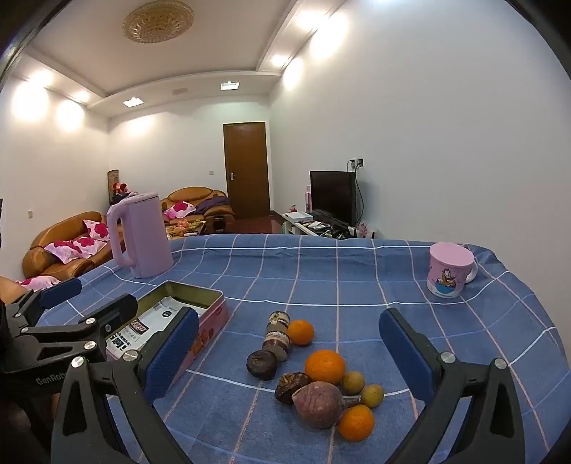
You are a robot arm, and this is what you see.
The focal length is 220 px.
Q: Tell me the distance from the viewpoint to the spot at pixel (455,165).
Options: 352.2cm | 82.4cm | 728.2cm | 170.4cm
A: 82.4cm
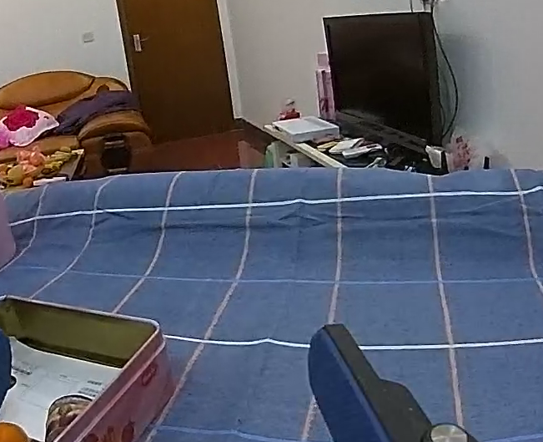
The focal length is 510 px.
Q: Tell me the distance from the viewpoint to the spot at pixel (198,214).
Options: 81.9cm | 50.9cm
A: 50.9cm
